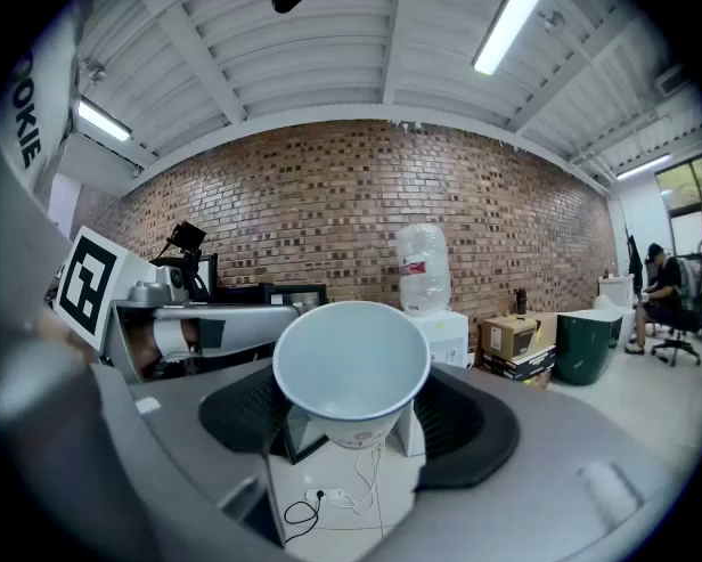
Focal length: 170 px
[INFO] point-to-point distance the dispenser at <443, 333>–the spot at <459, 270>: 66 centimetres
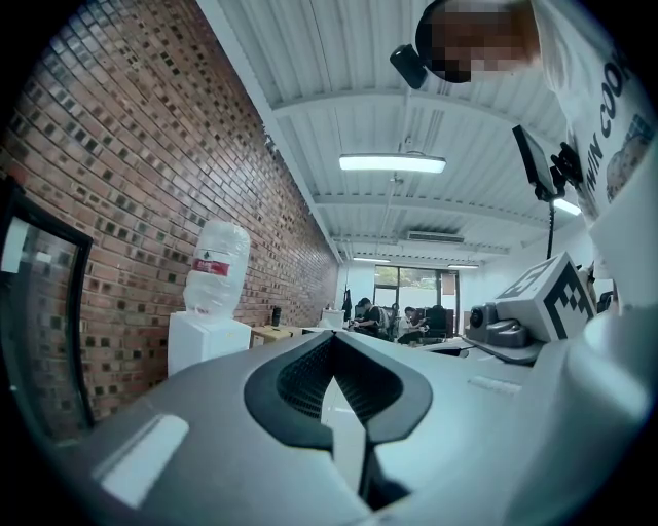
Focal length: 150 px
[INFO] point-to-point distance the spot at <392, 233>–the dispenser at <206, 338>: 410 centimetres
